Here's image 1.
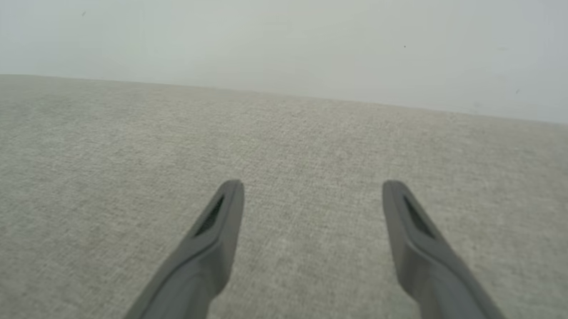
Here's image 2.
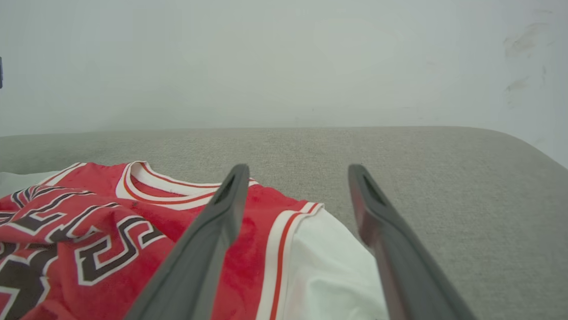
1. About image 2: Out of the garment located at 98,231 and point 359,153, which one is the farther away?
Point 359,153 sits farther back.
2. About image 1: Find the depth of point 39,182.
It's roughly 18.2 cm from the lens.
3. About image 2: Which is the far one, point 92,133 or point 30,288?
Point 92,133 is deeper.
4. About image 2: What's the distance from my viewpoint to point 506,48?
The camera is 46.4 cm from point 506,48.
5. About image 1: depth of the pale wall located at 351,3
The camera is 40.9 cm from the pale wall located at 351,3.
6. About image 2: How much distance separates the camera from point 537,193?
Looks like 25.0 cm.
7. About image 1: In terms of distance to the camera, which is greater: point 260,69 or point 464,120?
I'd go with point 260,69.
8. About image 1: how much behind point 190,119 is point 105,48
I'd say 34.1 cm.
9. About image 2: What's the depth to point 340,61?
Approximately 50.9 cm.
